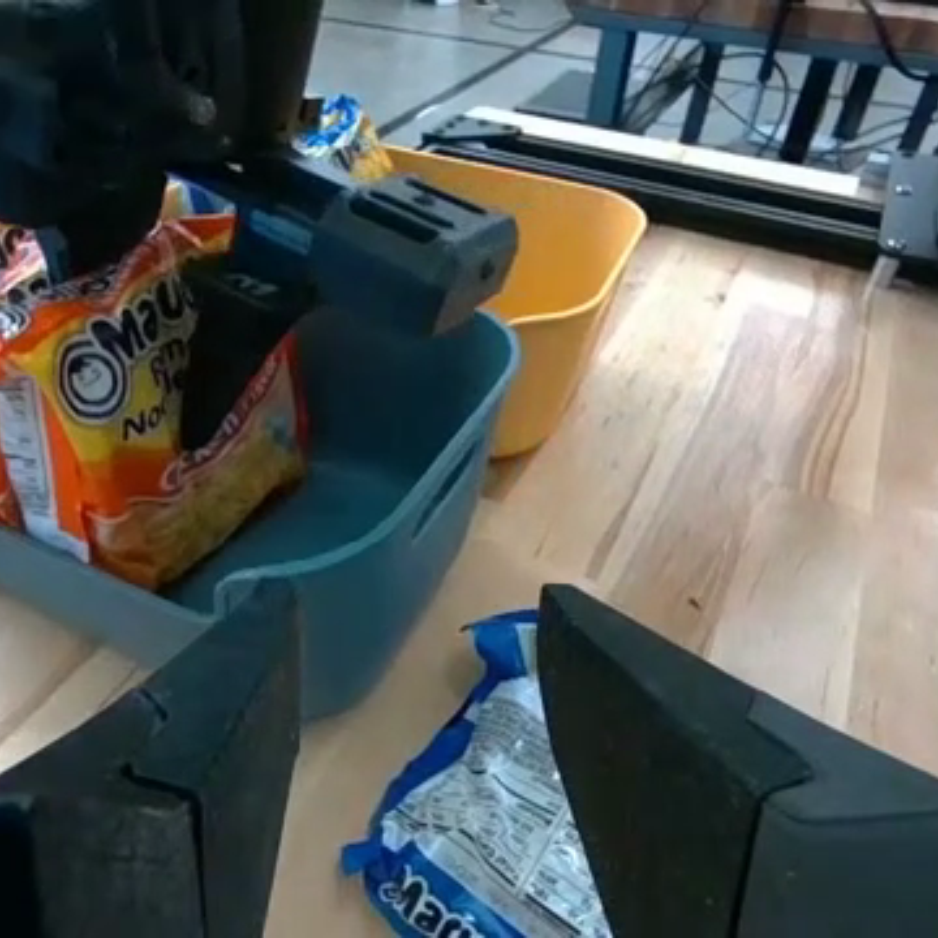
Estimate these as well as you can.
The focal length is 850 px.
> For alignment with the blue packet at column 467, row 861, is a rightward move of the end effector required?
yep
> how far r the fingers from the teal bin at column 381, row 392
about 21.3 cm
> As the gripper's camera sees it, which way, up or down, to aim at the blue packet at column 467, row 861?
down
